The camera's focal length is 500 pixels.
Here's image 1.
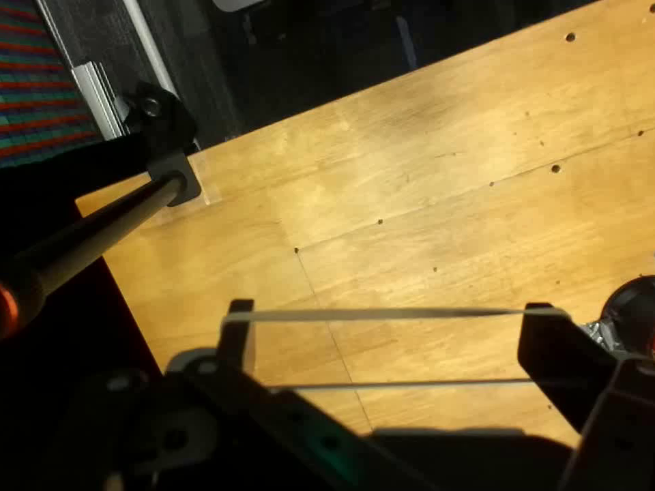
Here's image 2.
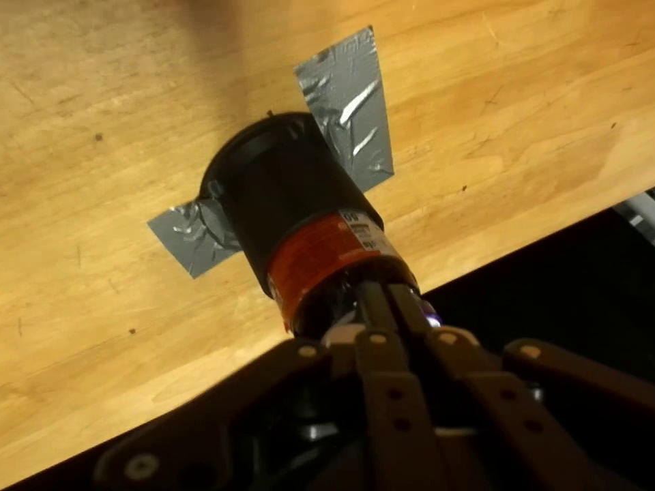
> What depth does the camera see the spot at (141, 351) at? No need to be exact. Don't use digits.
Thirty-nine centimetres.
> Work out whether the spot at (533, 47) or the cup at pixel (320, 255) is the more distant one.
The spot at (533, 47).
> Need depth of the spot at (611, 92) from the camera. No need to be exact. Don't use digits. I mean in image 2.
Forty-four centimetres.
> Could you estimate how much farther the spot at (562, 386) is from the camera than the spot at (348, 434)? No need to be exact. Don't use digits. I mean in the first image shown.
Five centimetres.
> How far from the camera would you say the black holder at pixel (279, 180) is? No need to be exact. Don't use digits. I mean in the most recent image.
Twenty-eight centimetres.
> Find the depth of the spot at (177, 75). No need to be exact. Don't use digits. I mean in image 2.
Twenty-four centimetres.
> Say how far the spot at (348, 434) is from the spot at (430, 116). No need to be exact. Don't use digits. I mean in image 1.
Fifty centimetres.
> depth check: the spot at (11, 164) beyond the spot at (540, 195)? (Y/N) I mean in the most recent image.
N.
